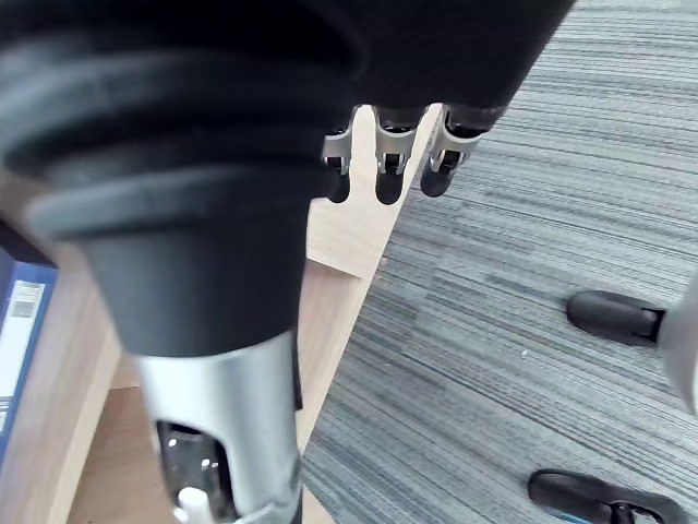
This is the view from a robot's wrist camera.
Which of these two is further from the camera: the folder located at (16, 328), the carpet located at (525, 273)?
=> The carpet.
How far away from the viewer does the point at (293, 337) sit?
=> 3 in.
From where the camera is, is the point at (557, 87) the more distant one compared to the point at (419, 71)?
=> Yes.
